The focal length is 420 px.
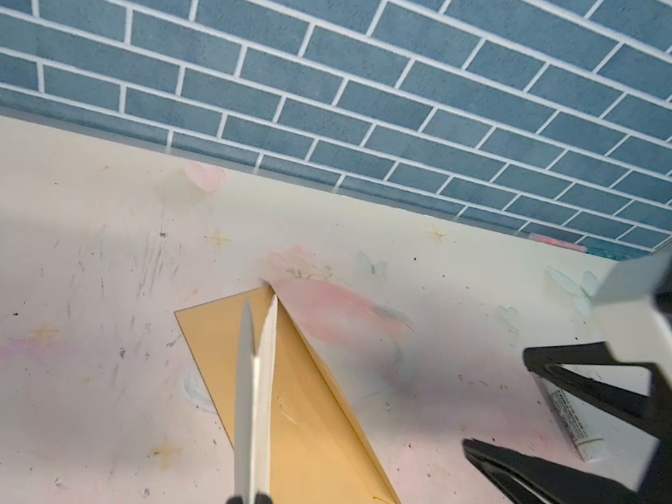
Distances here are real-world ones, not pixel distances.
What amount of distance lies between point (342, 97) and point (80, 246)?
351 millimetres

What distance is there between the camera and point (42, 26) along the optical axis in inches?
15.51

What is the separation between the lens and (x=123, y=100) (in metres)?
0.471

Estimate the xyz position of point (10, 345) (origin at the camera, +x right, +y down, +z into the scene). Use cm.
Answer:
(-25.6, 6.9, 27.9)

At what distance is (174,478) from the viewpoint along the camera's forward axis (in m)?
0.285

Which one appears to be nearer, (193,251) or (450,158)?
(193,251)

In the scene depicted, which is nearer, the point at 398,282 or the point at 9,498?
the point at 9,498

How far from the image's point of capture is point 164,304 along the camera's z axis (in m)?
0.366

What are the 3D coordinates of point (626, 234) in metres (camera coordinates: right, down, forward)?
(0.482, -0.025, 0.849)

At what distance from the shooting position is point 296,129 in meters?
0.556

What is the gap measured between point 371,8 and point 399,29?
42 millimetres

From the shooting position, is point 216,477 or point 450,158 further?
point 450,158

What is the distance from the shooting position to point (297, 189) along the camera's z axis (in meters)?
0.556

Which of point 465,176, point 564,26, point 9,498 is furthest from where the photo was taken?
point 465,176

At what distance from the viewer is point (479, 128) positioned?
0.613 m

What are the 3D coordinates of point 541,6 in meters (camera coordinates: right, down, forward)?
(0.205, -0.239, 0.509)

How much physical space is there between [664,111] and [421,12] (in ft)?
1.214

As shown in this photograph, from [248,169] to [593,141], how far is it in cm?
47.7

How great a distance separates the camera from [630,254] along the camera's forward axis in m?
0.896

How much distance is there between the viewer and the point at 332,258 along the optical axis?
50.9 cm

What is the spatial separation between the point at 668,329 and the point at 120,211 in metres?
0.417

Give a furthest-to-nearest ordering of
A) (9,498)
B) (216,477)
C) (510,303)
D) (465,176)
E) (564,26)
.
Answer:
(465,176)
(510,303)
(564,26)
(216,477)
(9,498)

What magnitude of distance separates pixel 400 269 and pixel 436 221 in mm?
138
